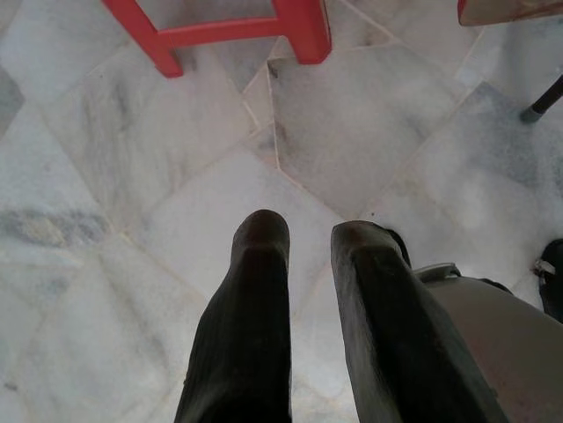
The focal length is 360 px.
Does pixel (142, 351) or pixel (407, 247) sit farther from the camera? Pixel (142, 351)
Between pixel (142, 351) and pixel (38, 377), how far is it? 0.260 metres
what is distance of the marble floor @ (115, 176) to the camera 0.713 metres
Range to pixel (157, 59)? 0.622 metres
I need to know: is pixel (515, 143) over 0.3 metres from the camera? Yes
Distance between pixel (62, 374) and the marble floor @ (115, 176) please 0.433 metres
Please tell me the depth of pixel (331, 22) as seen from the camera. 0.637 metres
